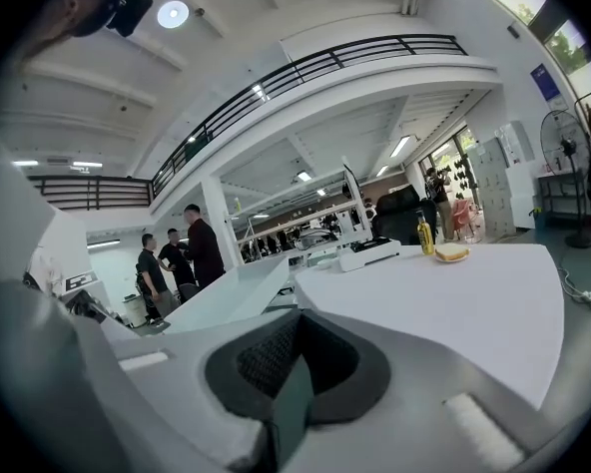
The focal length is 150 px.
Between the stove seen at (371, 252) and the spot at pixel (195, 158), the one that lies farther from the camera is the spot at pixel (195, 158).
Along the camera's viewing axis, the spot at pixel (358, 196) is 1.61 m out.
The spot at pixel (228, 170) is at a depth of 2.28 m.
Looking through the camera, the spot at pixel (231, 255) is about 2.27 m away.
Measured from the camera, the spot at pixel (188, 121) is 2.18 m away.
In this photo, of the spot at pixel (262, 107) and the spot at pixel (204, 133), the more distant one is the spot at pixel (204, 133).
